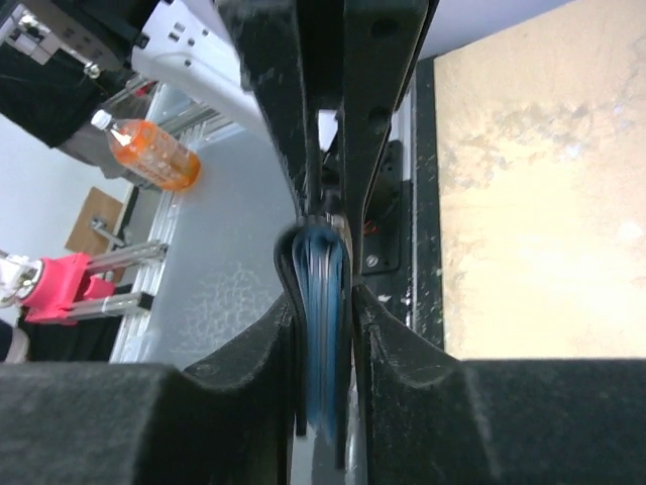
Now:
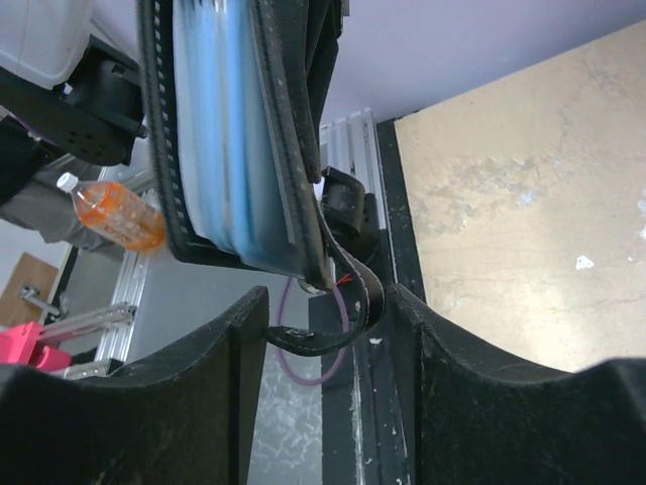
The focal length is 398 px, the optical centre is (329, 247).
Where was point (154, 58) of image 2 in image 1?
moved
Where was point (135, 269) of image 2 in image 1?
[170, 208]
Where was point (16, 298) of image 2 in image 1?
[87, 229]
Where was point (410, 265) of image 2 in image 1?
[430, 221]
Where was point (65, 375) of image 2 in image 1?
[104, 304]
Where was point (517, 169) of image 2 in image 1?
[566, 117]
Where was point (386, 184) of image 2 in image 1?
[417, 130]
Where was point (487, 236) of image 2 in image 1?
[518, 194]
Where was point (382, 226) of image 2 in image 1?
[405, 177]
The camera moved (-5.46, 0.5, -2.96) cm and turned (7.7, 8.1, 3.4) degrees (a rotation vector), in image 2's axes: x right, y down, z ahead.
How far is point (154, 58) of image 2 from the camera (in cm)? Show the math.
Match in image 1: it moved, so can't triangulate
Depth: about 7.5 cm
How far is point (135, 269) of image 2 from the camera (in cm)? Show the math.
Match in image 1: (170, 208)
Lens distortion: small
With the camera's turn undone = (170, 208) rotated by (-7.7, -8.1, -3.4) degrees = (100, 273)
Disparity in x = 100 - 135 = -35 px
Pixels from centre = 100 - 329 = -229 px
Depth = (focal length * move right - pixels from centre * move ahead) / disparity = (398 * (-5.46) - (-229) * (-2.96)) / (-35) = (-2173.08 - 677.84) / (-35) = -2850.92 / (-35) = 81.5 cm
